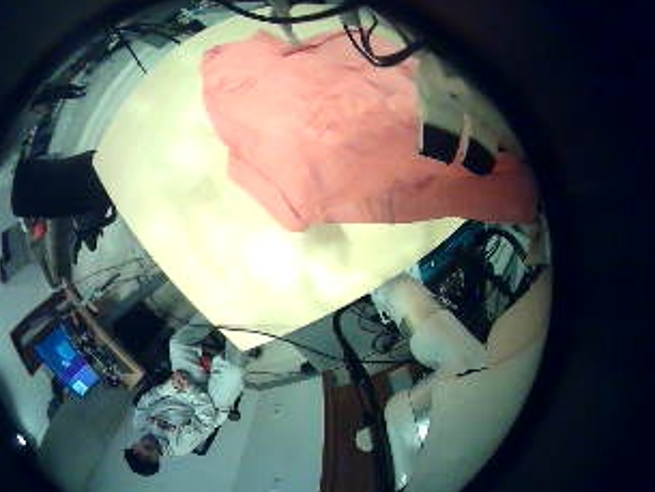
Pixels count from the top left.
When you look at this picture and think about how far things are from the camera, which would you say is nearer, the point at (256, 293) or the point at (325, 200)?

The point at (325, 200).

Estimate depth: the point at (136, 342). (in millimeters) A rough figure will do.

653 mm.

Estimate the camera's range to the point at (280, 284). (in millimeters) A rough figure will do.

304 mm.

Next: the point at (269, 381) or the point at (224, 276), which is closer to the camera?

The point at (224, 276).

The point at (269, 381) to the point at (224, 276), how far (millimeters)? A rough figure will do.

1976 mm.

